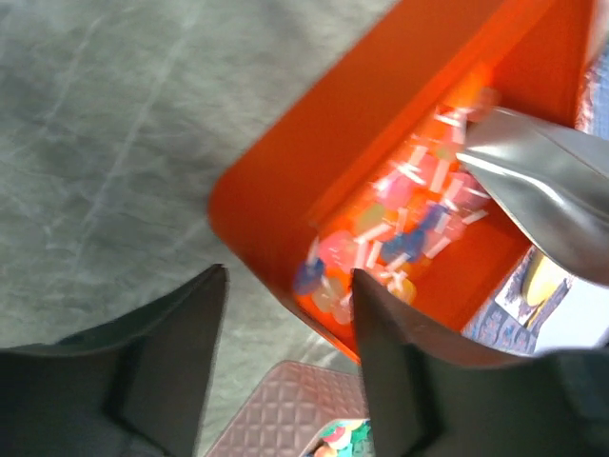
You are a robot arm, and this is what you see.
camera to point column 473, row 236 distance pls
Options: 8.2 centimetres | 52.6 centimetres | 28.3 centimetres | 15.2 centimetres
28.3 centimetres
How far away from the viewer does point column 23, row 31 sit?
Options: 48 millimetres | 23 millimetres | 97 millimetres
97 millimetres
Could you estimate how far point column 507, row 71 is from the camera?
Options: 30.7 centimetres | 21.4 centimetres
21.4 centimetres
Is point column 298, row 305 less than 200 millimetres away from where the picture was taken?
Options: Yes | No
Yes
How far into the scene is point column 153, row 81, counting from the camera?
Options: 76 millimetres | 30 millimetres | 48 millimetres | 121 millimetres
121 millimetres
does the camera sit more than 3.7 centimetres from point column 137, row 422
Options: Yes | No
Yes
